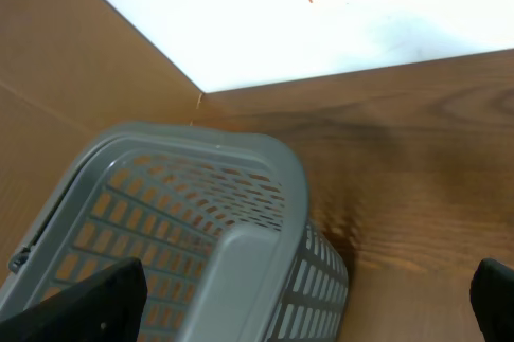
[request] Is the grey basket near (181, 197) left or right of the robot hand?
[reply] left
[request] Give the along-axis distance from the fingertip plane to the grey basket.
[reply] 12.9 inches
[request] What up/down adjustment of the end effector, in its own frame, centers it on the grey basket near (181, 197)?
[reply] 7.3 inches down
